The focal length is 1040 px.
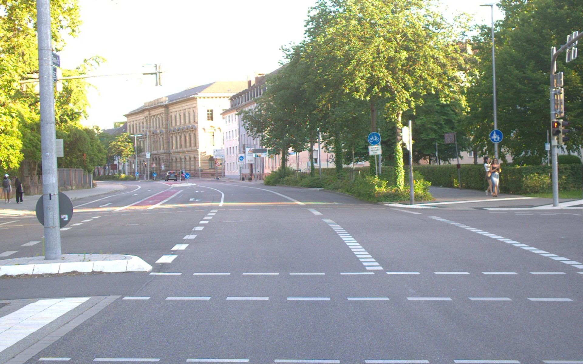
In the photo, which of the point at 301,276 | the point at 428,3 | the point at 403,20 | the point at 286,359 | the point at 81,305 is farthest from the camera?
the point at 428,3

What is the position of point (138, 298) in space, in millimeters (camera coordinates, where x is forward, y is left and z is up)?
(12200, 1770, -1404)

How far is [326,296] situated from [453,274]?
3.24 meters

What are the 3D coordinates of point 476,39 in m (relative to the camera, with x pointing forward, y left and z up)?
(45.40, -8.14, 6.01)

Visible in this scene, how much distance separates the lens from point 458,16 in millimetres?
42057

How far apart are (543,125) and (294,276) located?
34107 mm

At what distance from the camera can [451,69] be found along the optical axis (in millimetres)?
44908

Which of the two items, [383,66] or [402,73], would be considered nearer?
[383,66]

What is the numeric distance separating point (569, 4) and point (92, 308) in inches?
1572

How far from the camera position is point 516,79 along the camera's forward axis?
4734 centimetres

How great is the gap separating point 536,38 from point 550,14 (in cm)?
152

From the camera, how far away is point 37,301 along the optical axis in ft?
39.9

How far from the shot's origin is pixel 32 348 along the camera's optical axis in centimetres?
882

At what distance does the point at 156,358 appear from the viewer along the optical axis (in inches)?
329

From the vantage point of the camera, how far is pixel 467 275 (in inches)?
593

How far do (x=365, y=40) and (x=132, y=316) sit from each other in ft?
109

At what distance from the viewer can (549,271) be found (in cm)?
1567

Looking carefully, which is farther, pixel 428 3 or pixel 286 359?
pixel 428 3

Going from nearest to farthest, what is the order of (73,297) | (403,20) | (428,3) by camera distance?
1. (73,297)
2. (403,20)
3. (428,3)

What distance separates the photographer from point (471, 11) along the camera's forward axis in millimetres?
41136

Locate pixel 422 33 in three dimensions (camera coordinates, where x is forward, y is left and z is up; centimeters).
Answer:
(4444, -567, 616)

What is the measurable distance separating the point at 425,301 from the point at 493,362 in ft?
12.4
